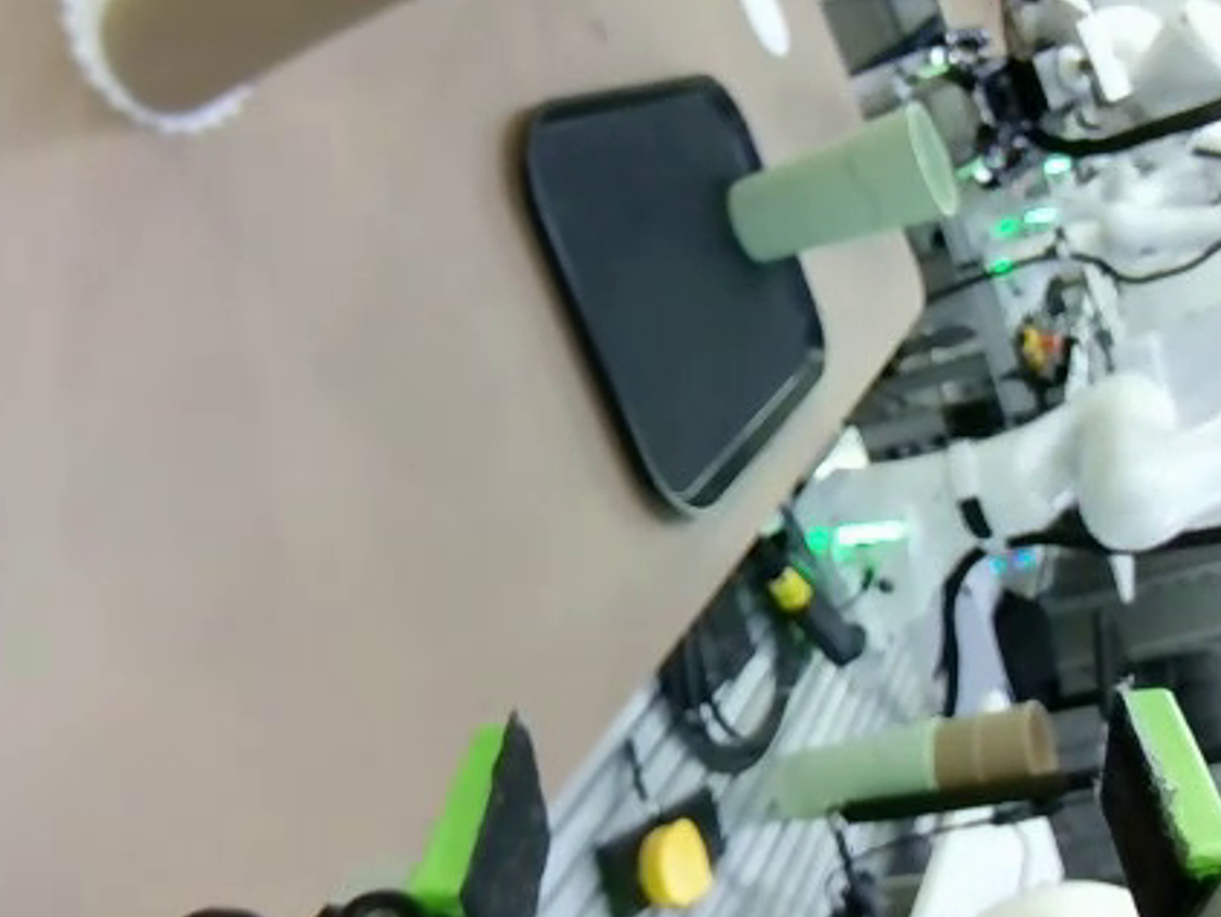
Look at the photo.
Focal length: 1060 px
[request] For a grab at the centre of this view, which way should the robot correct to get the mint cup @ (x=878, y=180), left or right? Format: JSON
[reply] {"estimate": "right"}
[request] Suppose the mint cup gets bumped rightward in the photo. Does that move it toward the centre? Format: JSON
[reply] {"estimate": "no"}
